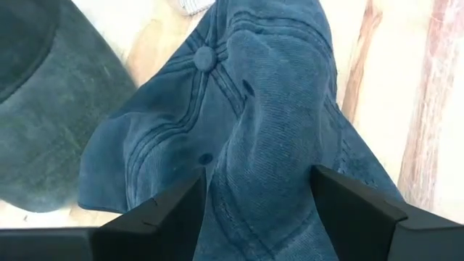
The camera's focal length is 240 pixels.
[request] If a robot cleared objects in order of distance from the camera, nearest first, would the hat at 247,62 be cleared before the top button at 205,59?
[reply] Yes.
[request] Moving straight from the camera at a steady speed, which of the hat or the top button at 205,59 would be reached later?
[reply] The top button.
